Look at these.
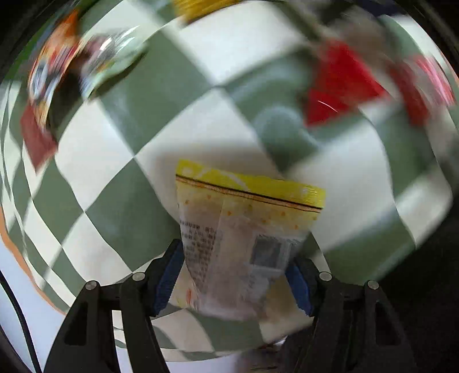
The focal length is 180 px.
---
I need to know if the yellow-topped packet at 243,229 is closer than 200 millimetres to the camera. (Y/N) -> Y.
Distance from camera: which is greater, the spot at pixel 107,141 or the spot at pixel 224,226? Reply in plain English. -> Of the spot at pixel 107,141 and the spot at pixel 224,226, the one farther from the camera is the spot at pixel 107,141.
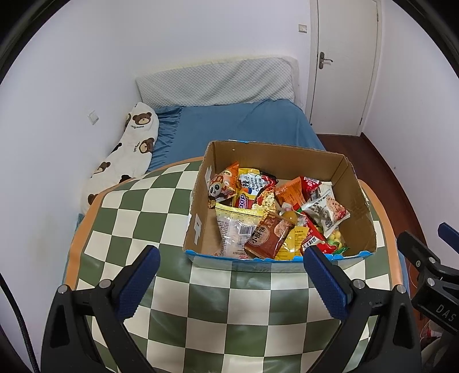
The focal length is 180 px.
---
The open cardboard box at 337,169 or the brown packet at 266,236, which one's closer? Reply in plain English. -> When the brown packet at 266,236 and the open cardboard box at 337,169 are compared by distance to the camera, the closer is the brown packet.
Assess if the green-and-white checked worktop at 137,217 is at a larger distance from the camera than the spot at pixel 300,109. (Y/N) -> N.
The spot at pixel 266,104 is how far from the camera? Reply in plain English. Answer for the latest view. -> The spot at pixel 266,104 is at a depth of 1438 millimetres.
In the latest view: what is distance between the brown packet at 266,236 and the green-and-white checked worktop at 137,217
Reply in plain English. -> The straight-line distance between the brown packet at 266,236 and the green-and-white checked worktop at 137,217 is 308 millimetres.
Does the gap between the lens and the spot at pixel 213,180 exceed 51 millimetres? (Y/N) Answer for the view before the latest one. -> Y.
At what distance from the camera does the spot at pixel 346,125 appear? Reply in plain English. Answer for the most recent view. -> Seen from the camera, the spot at pixel 346,125 lies at a depth of 1781 millimetres.
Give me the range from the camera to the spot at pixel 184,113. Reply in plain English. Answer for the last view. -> Judging by eye, the spot at pixel 184,113 is 1452 millimetres from the camera.
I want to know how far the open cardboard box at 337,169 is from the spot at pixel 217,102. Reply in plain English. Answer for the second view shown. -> A straight line from the open cardboard box at 337,169 to the spot at pixel 217,102 would be 1478 millimetres long.
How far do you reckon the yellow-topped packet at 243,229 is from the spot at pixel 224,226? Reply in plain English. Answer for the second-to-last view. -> The vector from the yellow-topped packet at 243,229 to the spot at pixel 224,226 has a length of 9 millimetres.
